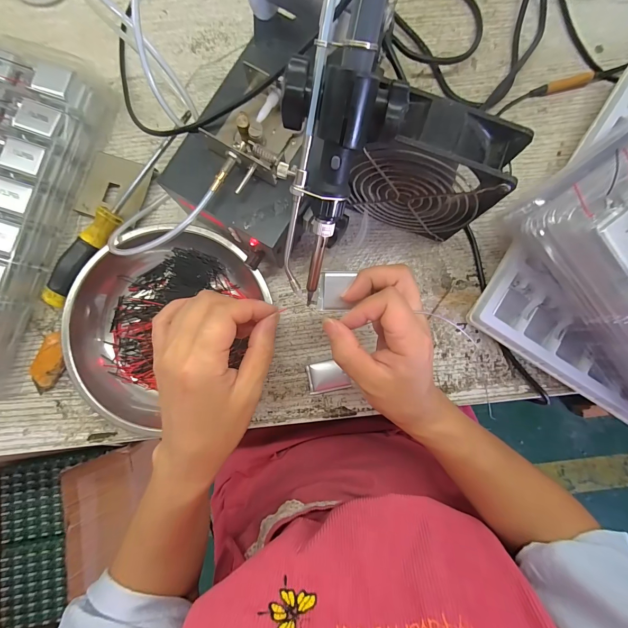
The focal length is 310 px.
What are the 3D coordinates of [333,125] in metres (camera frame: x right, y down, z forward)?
(0.010, -0.093, 0.155)

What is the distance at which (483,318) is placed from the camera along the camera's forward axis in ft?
0.96

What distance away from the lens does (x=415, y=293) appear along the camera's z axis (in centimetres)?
22.0

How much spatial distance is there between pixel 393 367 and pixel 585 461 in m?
1.09

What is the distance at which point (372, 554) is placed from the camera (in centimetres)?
23.5

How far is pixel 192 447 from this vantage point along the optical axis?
0.20 meters

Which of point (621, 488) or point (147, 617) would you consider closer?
point (147, 617)

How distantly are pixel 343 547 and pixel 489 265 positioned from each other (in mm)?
289

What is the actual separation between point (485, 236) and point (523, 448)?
0.89m

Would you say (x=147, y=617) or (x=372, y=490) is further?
(x=372, y=490)

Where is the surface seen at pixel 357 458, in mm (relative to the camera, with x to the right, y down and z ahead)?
(49, 161, 349)

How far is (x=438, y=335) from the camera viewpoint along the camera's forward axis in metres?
0.32

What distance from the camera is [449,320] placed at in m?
0.32

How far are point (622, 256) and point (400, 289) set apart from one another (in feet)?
0.47

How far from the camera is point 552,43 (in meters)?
0.34

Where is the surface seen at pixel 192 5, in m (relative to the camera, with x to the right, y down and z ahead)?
(-0.132, -0.336, 0.342)

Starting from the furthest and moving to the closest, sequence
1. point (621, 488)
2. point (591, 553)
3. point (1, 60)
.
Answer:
point (621, 488)
point (1, 60)
point (591, 553)

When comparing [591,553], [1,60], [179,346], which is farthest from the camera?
[1,60]

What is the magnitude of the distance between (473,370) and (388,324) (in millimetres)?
162

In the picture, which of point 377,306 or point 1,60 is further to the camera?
point 1,60

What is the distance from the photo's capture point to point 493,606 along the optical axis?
0.20 m

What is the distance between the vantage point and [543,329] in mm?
303

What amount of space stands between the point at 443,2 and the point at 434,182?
0.27 metres
